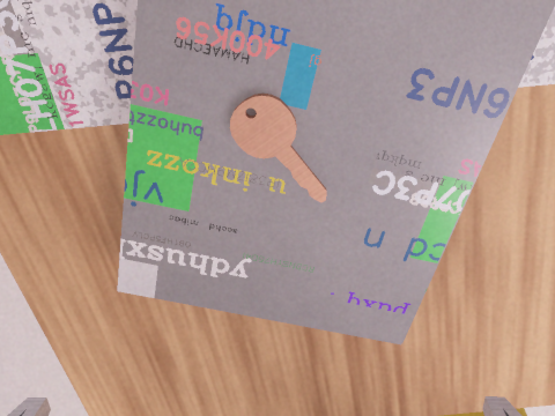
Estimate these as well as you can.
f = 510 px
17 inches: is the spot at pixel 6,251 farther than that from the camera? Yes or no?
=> No.
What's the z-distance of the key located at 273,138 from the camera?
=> Roughly 7.5 inches.
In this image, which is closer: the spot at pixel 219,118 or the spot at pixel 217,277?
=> The spot at pixel 219,118.
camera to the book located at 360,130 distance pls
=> Roughly 7.5 inches.
